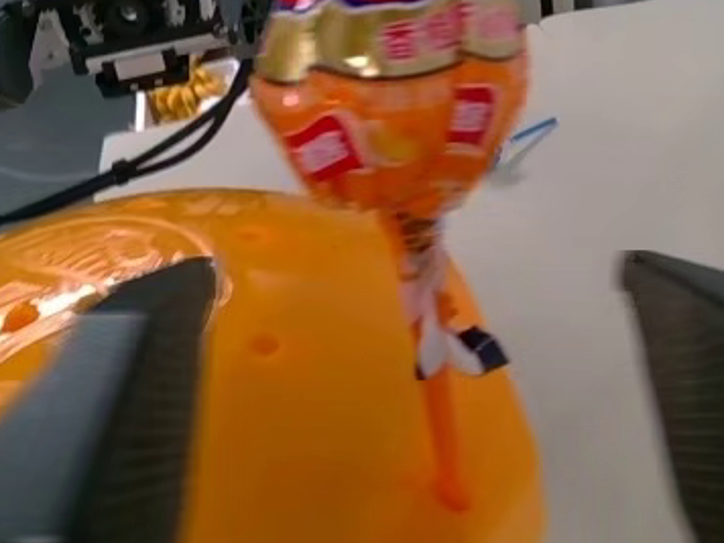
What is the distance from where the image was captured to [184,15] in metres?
0.303

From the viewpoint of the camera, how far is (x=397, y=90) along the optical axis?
0.295 ft

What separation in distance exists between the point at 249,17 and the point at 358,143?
0.799 feet

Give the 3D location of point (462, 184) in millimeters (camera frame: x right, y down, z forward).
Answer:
(12, -11, 96)

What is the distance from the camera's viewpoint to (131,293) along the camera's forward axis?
9.0 centimetres

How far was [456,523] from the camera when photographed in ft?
0.411

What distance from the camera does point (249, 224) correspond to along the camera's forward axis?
18.2cm

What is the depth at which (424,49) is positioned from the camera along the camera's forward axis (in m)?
0.090

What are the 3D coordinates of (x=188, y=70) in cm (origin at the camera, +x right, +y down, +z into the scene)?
(-7.1, -8.2, 32.1)

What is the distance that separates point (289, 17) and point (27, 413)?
2.15 inches

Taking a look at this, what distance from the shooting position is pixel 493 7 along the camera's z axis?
0.094 metres

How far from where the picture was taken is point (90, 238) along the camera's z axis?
0.619ft

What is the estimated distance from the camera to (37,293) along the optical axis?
0.580ft

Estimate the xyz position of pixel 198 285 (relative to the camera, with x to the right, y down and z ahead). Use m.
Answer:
(-0.020, 0.002, 0.099)
